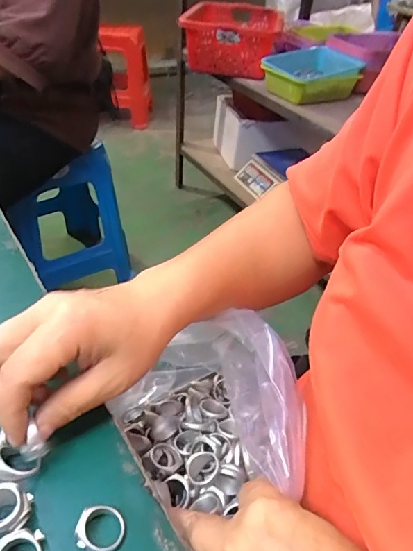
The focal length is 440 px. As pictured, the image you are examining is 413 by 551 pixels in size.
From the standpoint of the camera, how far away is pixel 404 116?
22.8 centimetres

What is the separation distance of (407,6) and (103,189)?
1.43m

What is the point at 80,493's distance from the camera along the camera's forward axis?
0.24m

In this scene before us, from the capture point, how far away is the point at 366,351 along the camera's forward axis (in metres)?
0.22

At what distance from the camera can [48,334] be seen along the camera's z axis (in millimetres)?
231

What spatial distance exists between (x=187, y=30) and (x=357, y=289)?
1205mm

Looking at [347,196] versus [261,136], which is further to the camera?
[261,136]

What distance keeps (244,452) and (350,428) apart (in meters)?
0.11

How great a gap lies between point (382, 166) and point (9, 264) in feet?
1.04

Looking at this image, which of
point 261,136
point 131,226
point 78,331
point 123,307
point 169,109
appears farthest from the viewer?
point 169,109

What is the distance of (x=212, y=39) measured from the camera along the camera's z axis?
122.1 cm

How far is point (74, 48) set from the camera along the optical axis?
84.7 cm

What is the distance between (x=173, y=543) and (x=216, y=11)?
1.55 meters

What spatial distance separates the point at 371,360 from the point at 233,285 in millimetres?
124

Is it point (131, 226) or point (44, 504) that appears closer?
point (44, 504)

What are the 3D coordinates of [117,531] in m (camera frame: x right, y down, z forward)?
(-0.045, 0.131, 0.224)

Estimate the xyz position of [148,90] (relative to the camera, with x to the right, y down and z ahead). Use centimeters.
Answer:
(-29.7, -94.1, 222.3)

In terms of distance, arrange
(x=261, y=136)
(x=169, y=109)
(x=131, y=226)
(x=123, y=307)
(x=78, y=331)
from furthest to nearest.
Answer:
(x=169, y=109)
(x=131, y=226)
(x=261, y=136)
(x=123, y=307)
(x=78, y=331)

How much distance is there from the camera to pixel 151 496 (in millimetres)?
242

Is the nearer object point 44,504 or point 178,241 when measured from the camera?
point 44,504

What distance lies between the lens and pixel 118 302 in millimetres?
261

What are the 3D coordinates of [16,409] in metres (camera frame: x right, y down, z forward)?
(-0.099, 0.070, 0.228)

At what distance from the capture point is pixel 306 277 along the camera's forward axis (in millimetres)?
373
